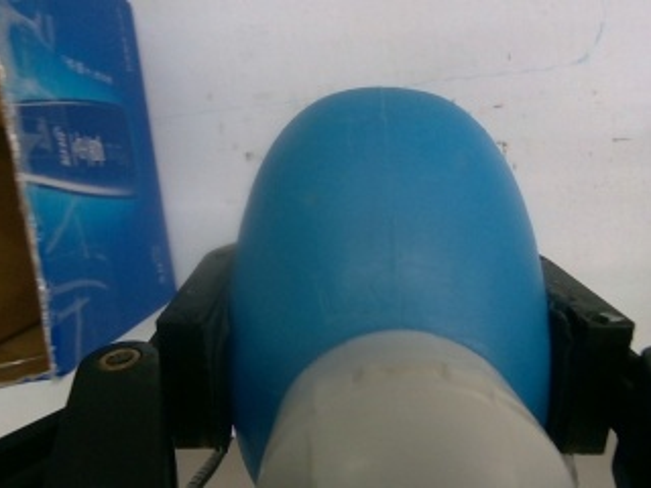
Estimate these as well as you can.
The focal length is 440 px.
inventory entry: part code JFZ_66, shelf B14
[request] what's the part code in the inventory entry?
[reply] the part code is JFZ_66.
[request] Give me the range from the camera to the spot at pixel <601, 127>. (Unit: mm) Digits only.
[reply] 365
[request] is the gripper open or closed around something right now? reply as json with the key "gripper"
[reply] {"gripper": "closed around something"}
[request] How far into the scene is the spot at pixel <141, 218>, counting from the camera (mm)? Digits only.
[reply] 339
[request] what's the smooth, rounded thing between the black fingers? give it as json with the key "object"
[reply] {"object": "blue plastic bottle with a whitish top"}
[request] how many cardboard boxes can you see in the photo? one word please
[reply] one
